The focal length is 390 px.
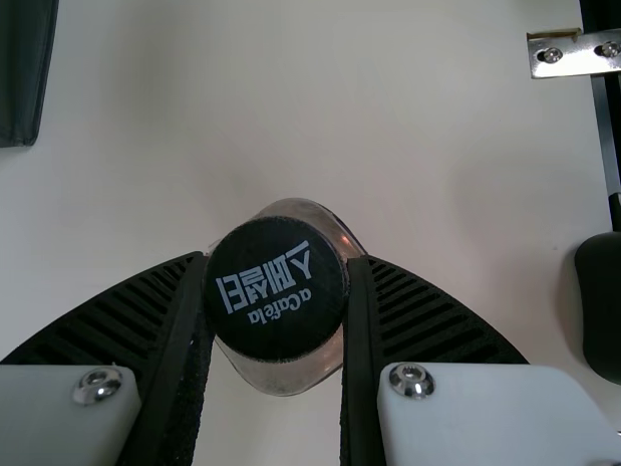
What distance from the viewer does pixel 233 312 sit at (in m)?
0.10

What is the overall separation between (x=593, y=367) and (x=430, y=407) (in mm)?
254

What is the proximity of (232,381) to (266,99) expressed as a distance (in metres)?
0.22

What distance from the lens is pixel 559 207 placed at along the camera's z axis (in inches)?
10.72

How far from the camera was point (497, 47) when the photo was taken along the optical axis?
30.0 cm

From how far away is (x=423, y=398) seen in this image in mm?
64

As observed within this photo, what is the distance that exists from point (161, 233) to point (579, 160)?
1.045 ft

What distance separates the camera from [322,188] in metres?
0.30

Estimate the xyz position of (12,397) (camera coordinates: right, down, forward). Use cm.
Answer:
(-4.9, 2.7, 6.4)

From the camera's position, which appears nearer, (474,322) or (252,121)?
(474,322)

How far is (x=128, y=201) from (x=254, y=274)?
0.26 metres

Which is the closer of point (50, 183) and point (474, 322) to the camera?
point (474, 322)

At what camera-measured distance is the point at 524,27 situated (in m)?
0.30

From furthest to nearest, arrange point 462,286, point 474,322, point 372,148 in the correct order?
point 372,148 > point 462,286 > point 474,322

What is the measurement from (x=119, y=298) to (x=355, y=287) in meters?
0.06

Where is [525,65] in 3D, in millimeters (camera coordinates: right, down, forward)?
(163, -127, 294)

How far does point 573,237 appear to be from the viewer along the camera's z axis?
0.27m

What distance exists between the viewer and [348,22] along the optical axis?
0.32m

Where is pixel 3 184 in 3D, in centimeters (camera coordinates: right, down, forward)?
(-27.8, -4.4, 34.8)

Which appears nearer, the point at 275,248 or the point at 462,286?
the point at 275,248

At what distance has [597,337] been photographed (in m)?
0.25

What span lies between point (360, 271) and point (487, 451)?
0.06 metres

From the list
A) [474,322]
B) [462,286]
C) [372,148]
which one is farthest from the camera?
[372,148]
